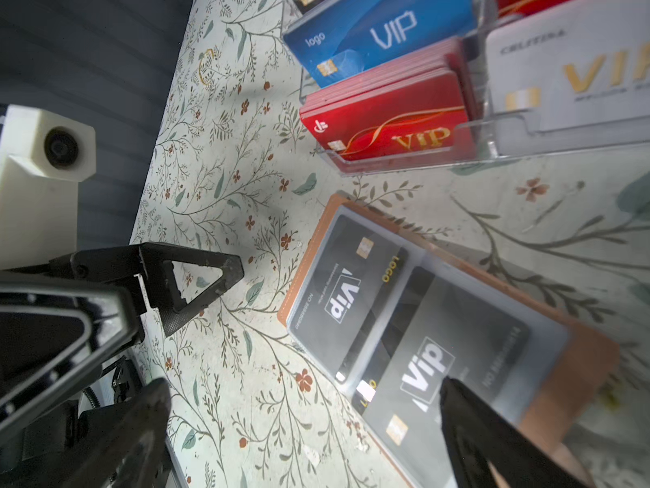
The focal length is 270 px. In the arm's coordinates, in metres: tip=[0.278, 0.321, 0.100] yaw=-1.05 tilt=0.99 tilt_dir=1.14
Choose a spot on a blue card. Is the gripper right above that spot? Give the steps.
Blue card: at (357, 34)
Going straight down, the gripper lands at: (395, 367)
Gap right in the picture ≈ 0.020 m (as if seen from straight overhead; perspective puts the point's pixel left of the landing spot)
Gap up in the picture ≈ 0.154 m
Picture right, in the arm's axes = (cos(yaw), sin(yaw)) = (cos(-1.05), sin(-1.05)) = (0.498, -0.867)
Picture up, in the arm's axes = (-sin(yaw), cos(yaw)) = (0.867, 0.498)
Move = gap right · picture right + gap up · picture up = 0.020 · (0.498, -0.867) + 0.154 · (0.867, 0.498) = (0.143, 0.059) m
Target = tip + move = (0.278, 0.321) + (0.143, 0.059) = (0.421, 0.380) m
Length of the move = √(0.143² + 0.059²) = 0.155 m
Lined up (within 0.02 m)? 0.155 ≥ 0.02, so no
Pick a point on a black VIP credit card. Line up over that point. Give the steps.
Black VIP credit card: at (343, 297)
Going straight down, the gripper lands at: (395, 367)
Gap right in the picture ≈ -0.030 m
Gap up in the picture ≈ 0.037 m
Picture right, in the arm's axes = (cos(yaw), sin(yaw)) = (cos(-1.05), sin(-1.05)) = (0.498, -0.867)
Picture up, in the arm's axes = (-sin(yaw), cos(yaw)) = (0.867, 0.498)
Move = gap right · picture right + gap up · picture up = -0.030 · (0.498, -0.867) + 0.037 · (0.867, 0.498) = (0.017, 0.044) m
Target = tip + move = (0.278, 0.321) + (0.017, 0.044) = (0.295, 0.365) m
Length of the move = √(0.017² + 0.044²) = 0.047 m
Lined up before moving (within 0.02 m)? 0.047 ≥ 0.02, so no
